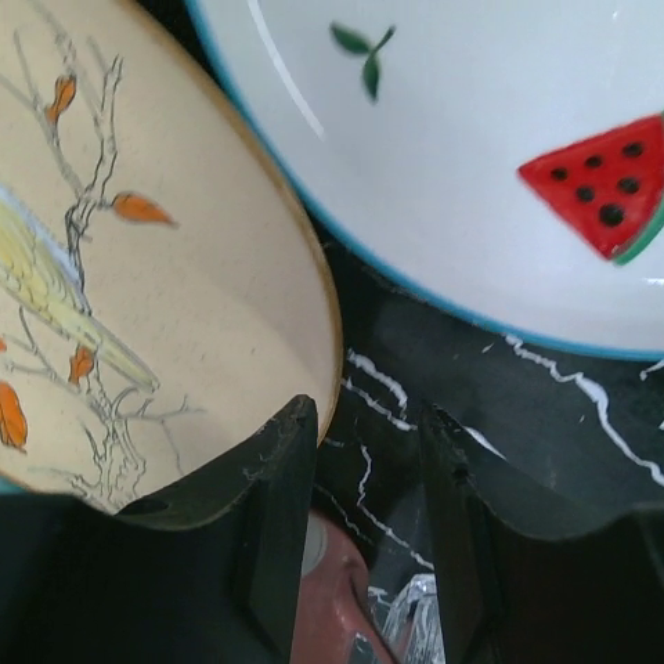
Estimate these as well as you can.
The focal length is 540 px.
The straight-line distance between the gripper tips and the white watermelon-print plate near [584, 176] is 8.0 cm.
